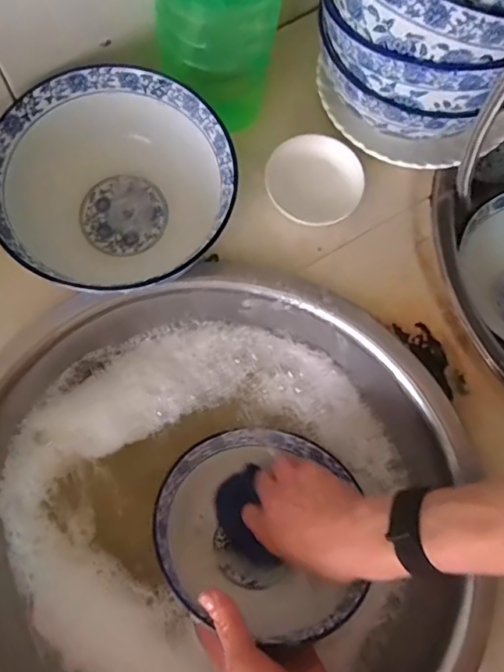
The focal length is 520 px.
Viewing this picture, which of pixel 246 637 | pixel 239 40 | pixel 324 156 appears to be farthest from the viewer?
pixel 324 156

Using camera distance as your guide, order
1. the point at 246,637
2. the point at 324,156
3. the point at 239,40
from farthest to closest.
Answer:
the point at 324,156
the point at 239,40
the point at 246,637

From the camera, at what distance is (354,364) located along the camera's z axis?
525 mm

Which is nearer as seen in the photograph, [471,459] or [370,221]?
[471,459]

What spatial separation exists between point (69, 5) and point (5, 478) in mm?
410

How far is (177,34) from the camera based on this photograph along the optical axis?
0.43 m

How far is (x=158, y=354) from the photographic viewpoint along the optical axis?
0.53 meters

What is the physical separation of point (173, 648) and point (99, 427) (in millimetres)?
218

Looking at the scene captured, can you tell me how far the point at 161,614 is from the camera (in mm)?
485

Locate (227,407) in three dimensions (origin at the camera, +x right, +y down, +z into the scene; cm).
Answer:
(-2.6, 7.4, 53.8)

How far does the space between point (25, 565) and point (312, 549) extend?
28.1 cm

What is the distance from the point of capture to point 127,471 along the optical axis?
513 mm

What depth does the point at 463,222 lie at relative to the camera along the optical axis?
1.895 feet

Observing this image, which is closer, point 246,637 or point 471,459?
point 246,637

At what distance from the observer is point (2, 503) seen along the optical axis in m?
0.48

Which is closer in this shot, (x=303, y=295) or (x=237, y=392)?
(x=303, y=295)

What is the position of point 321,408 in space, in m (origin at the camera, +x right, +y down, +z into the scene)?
(0.070, 0.074, 0.539)

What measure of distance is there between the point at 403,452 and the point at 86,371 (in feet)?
1.08

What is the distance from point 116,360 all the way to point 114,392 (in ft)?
0.12

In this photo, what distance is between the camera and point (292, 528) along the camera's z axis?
44.3cm

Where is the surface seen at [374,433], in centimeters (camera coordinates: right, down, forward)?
(12.4, 9.9, 54.0)

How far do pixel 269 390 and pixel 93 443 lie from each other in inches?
7.28

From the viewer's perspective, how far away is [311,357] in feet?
1.78
